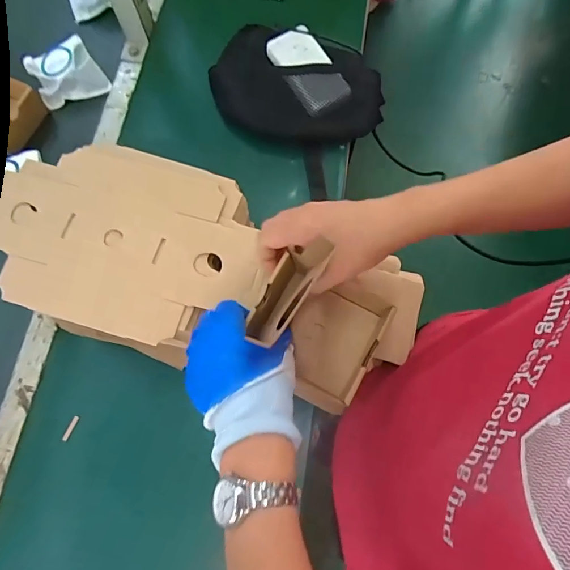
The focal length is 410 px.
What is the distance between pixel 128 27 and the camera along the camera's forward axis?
683 mm

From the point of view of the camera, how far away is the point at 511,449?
19.2cm

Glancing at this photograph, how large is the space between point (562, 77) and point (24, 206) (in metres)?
1.750

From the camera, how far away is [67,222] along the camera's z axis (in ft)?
1.494

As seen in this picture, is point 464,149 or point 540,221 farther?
point 464,149

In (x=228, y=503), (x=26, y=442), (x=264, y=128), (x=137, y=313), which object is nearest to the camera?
(x=228, y=503)

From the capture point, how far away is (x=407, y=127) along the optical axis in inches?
65.20

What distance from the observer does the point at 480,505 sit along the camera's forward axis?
0.627 ft

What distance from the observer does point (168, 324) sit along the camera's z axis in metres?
0.415

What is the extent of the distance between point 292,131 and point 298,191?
0.088 metres

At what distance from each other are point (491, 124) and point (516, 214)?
60.95 inches

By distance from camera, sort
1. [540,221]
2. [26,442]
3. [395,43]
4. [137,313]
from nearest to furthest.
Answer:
[540,221] → [137,313] → [26,442] → [395,43]

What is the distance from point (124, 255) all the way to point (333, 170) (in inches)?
13.51

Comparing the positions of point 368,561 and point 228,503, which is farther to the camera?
point 368,561

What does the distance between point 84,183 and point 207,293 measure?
197mm

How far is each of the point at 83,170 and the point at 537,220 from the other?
460 mm

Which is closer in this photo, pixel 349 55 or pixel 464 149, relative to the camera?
pixel 349 55

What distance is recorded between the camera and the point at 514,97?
1.558 m

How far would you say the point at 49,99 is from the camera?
2.186ft

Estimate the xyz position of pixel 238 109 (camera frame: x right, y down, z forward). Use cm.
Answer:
(-6.9, -25.9, 61.2)

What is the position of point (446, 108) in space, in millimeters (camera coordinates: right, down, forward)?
(632, -692, 1622)

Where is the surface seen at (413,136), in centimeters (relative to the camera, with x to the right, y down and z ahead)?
(52.0, -59.8, 166.9)

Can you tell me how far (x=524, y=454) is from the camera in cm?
18.3
